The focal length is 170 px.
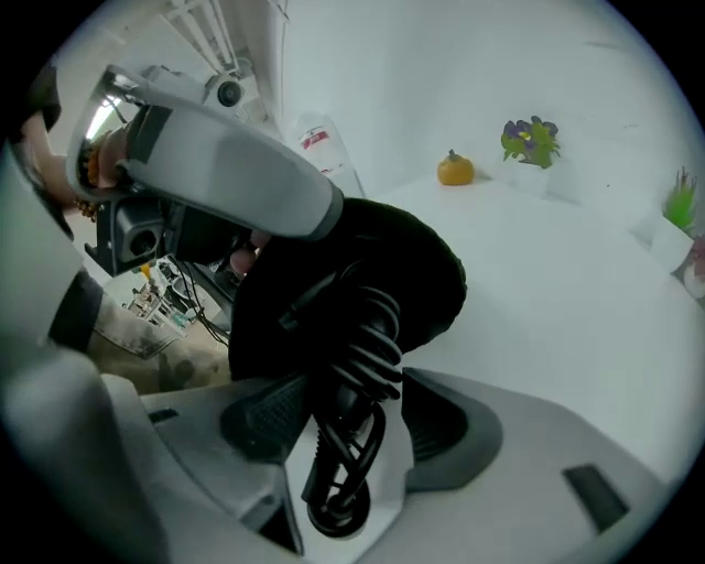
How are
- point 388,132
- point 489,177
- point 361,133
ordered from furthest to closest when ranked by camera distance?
point 361,133, point 388,132, point 489,177

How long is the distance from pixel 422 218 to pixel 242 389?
1.090 feet

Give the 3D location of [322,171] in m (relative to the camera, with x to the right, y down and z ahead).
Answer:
(-0.234, -0.838, 1.082)

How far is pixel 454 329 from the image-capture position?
4.82 inches

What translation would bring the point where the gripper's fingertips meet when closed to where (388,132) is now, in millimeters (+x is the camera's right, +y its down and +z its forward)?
(155, -705, 453)

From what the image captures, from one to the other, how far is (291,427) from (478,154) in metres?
0.609

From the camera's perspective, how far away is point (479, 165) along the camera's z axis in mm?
328

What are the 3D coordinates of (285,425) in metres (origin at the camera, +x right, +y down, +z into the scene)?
(-0.037, 0.076, 0.070)

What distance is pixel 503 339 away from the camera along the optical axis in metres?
0.099

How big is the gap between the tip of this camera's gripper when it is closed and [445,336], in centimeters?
8.4

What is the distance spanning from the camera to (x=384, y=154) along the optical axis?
0.680 metres

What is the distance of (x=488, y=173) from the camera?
31.8 cm

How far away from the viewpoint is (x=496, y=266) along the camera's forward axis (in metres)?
0.149

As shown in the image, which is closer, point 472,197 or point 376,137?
point 472,197

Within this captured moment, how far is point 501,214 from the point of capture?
0.210 meters

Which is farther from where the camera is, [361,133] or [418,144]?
[361,133]

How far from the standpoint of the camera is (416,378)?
8.5cm

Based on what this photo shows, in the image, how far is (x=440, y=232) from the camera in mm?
231

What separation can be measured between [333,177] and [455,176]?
0.963 meters

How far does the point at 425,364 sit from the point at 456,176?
0.450 meters

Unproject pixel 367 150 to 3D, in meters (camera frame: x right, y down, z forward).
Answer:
(0.077, -0.759, 0.789)

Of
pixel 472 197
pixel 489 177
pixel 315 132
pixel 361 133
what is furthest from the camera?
pixel 315 132

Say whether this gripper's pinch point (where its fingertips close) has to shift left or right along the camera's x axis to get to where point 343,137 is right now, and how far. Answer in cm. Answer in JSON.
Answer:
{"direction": "left", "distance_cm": 6.7}

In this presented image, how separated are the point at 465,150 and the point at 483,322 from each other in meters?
0.507

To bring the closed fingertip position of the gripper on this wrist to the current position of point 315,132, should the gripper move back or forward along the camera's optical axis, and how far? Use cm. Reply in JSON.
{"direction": "forward", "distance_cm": 79.4}

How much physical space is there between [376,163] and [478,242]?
864 millimetres
